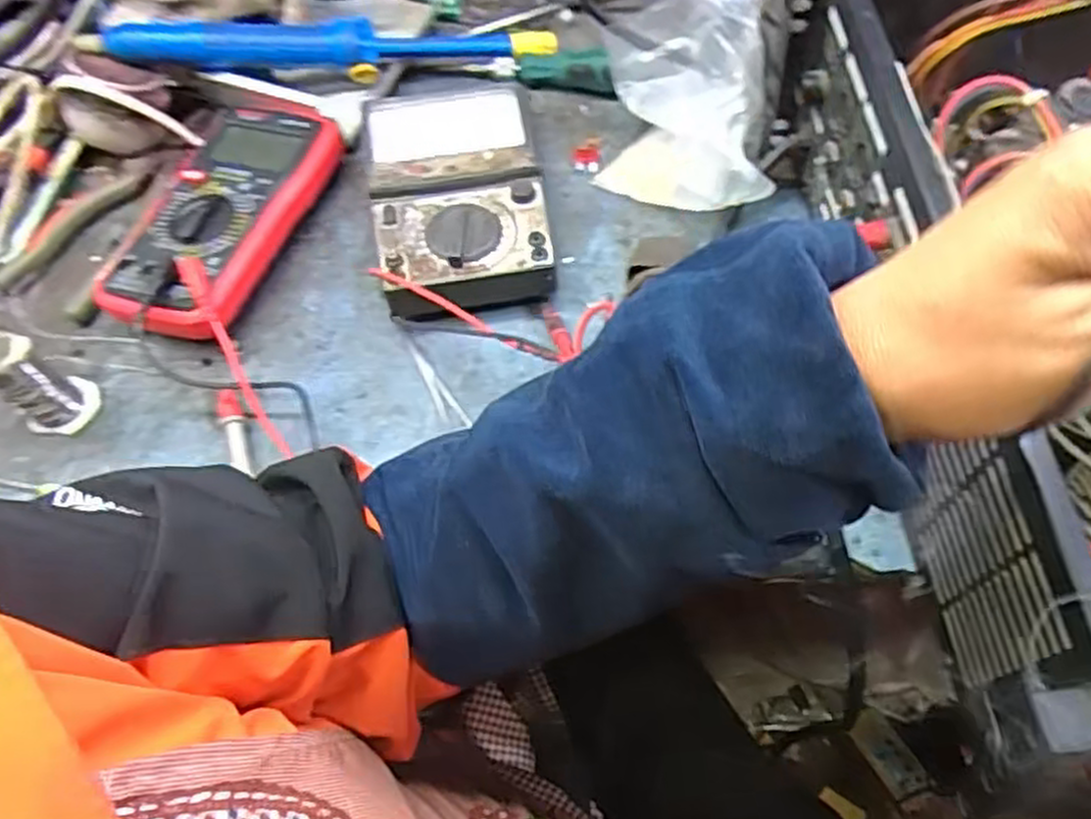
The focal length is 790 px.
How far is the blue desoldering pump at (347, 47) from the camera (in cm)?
57.3
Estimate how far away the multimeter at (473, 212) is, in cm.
52.0
